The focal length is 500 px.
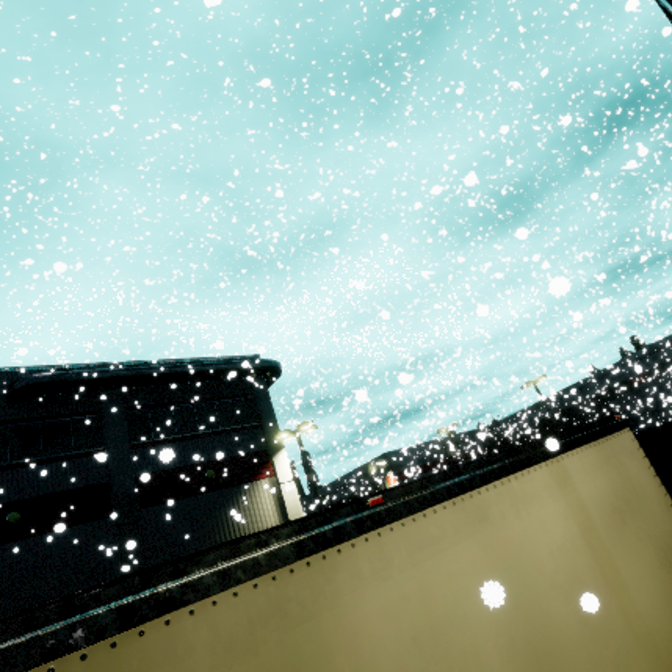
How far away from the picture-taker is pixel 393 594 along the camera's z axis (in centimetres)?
338

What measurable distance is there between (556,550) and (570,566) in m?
0.19

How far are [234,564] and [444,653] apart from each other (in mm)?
1556

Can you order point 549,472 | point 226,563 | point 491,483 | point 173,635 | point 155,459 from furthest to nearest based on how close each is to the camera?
1. point 155,459
2. point 549,472
3. point 491,483
4. point 226,563
5. point 173,635

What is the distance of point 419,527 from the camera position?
3.76 m

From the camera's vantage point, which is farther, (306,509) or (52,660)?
(306,509)

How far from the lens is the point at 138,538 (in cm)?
2255

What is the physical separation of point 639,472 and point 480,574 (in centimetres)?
355

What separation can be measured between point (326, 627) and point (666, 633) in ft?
12.7

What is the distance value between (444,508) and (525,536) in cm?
95

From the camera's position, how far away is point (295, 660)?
2.85 metres

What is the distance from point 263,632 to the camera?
282cm

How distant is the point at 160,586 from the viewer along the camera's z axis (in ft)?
8.80

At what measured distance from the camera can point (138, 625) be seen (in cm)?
252

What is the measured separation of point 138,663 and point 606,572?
421 cm

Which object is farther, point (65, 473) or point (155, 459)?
point (155, 459)

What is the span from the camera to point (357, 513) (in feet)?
11.7

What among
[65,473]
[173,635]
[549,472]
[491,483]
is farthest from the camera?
[65,473]

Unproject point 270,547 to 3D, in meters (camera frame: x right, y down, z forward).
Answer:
(-0.36, 1.20, 3.05)

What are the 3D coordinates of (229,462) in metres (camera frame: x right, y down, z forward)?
(-5.30, 6.30, 26.66)

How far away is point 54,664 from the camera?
90.5 inches

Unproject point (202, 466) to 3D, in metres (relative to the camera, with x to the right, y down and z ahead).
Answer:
(-6.41, 6.22, 25.80)
